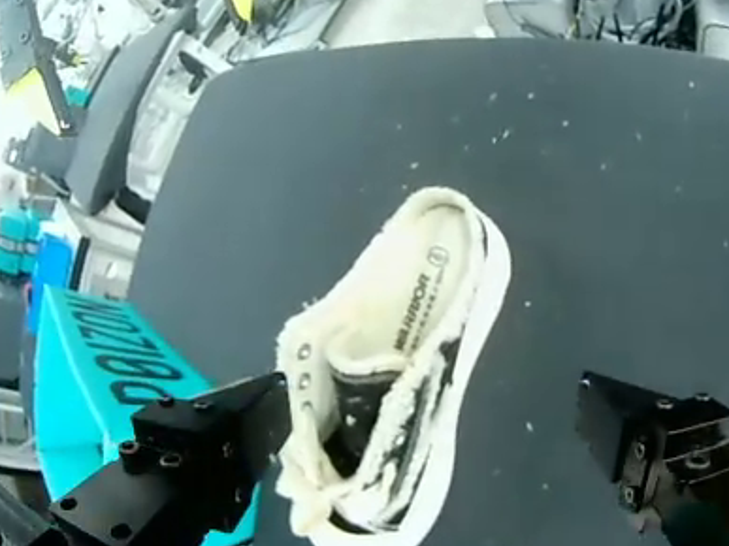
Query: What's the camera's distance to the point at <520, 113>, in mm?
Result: 258 mm.
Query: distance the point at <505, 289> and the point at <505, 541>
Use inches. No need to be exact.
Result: 7 in.
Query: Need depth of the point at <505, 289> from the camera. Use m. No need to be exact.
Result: 0.24 m.
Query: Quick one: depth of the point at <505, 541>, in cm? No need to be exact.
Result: 21 cm.
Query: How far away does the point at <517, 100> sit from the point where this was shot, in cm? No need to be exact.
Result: 26 cm.
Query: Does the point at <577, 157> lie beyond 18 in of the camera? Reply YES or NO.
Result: NO.
